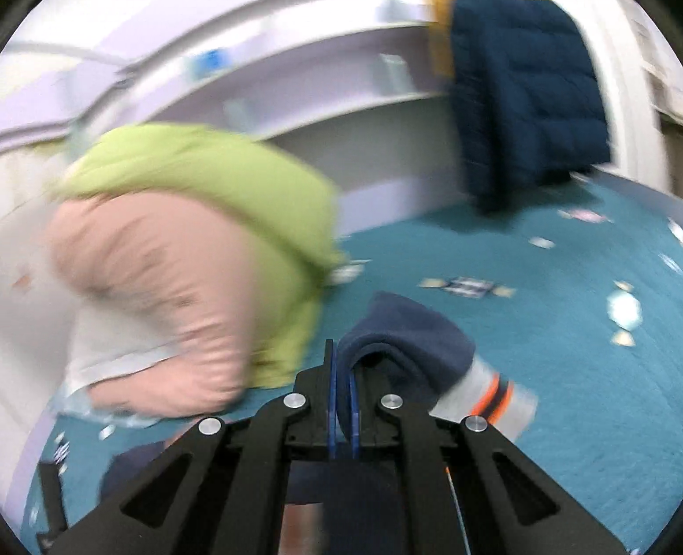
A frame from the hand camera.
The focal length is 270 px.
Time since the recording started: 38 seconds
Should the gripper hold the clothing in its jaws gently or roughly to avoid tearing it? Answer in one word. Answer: Gently
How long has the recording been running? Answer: 38 seconds
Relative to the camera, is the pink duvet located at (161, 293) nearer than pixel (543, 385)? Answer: No
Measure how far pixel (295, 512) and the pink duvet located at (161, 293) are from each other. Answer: 32.3 cm
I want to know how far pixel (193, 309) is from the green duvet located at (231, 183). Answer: 21.7 cm
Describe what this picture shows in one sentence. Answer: A black gripper holds a piece of dark clothing over a bed with a teal patterned sheet, with folded green and pink bedding on the left and a dark puffy jacket near the shelves at the back.
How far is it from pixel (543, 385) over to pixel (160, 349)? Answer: 56.7 cm
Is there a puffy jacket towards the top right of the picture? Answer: Yes, there is.
